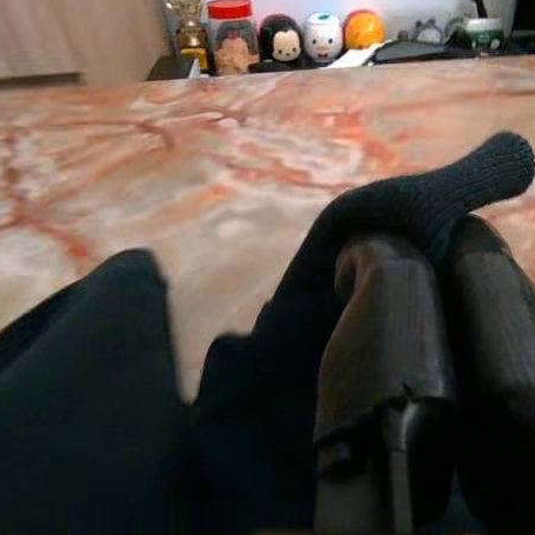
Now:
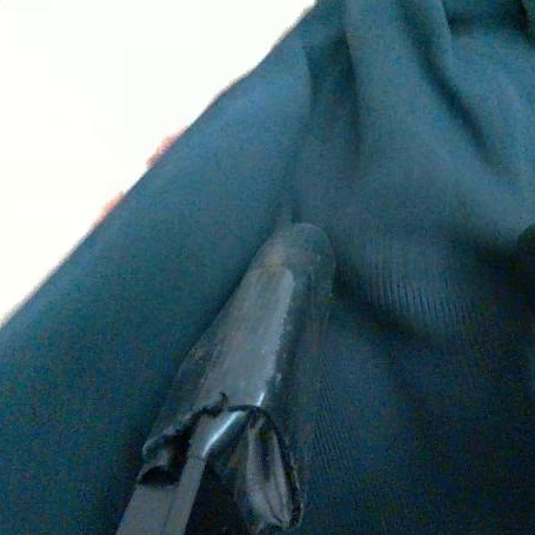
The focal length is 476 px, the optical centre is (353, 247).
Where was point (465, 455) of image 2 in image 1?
out of view
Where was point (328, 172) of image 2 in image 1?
out of view
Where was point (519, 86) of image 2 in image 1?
out of view
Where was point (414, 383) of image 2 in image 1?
out of view
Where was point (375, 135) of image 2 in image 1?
out of view
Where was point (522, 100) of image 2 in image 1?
out of view
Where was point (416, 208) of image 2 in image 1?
out of view
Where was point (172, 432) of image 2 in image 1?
on the gripper
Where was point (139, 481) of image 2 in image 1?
on the gripper
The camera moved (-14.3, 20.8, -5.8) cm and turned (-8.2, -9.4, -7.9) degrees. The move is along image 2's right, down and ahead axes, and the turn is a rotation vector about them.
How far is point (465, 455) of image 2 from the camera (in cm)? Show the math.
Same point in image 1: out of view, so can't triangulate
Depth ≈ 8.4 cm
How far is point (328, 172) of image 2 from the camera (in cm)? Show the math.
Same point in image 1: out of view, so can't triangulate
Depth ≈ 12.3 cm
